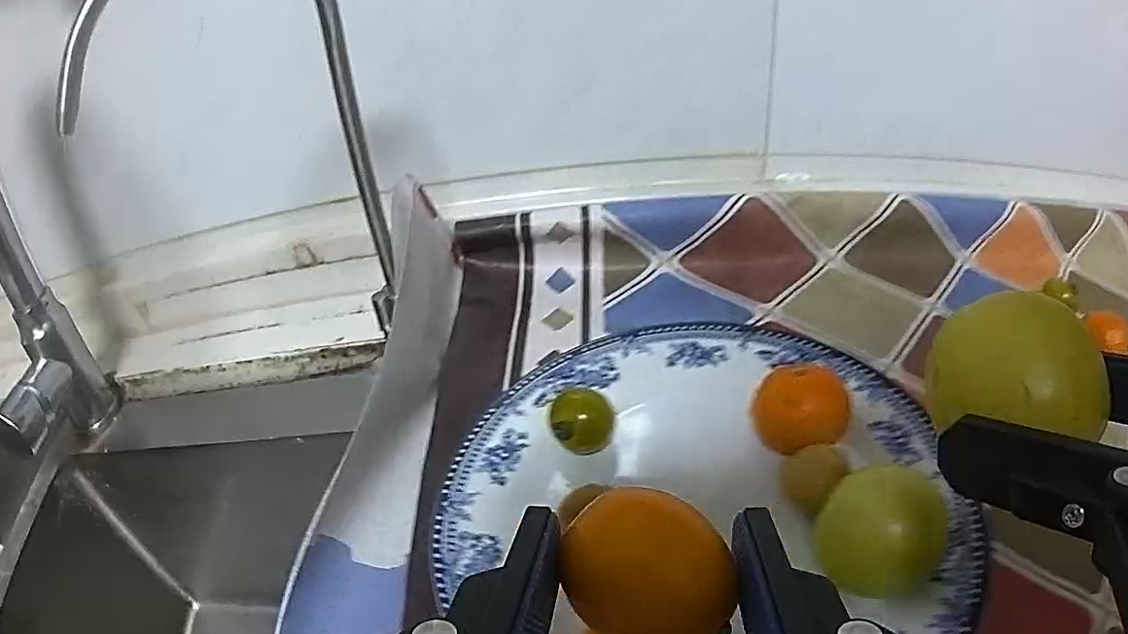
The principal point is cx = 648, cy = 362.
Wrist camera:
**Question:** What are the coordinates, in centimetres, of the green apple in a camera-centered frame with axes x right, y up, z forward?
**Answer:** (7.6, -5.0, 17.7)

**Question:** With the camera at the origin and axes x right, y up, z forward, what are the coordinates of the tall faucet in centimetres?
**Answer:** (-12.4, 14.3, 17.6)

